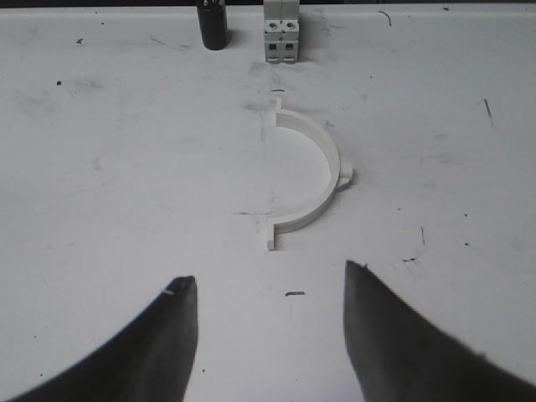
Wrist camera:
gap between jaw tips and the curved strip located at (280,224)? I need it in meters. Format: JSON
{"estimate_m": 0.228}
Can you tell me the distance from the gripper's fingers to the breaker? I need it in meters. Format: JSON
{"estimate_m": 0.367}
